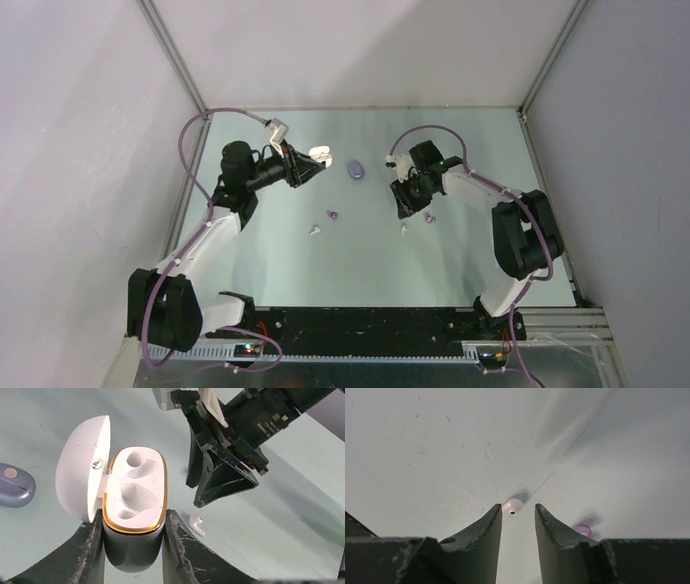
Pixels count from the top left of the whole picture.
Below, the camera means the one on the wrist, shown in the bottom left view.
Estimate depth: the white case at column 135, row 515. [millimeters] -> 124 mm
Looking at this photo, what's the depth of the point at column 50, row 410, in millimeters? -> 477 mm
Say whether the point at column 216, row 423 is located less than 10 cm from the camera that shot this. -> nope
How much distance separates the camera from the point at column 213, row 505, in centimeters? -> 51.6 cm
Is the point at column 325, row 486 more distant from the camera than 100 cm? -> nope
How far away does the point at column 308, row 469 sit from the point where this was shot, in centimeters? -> 66.3 cm
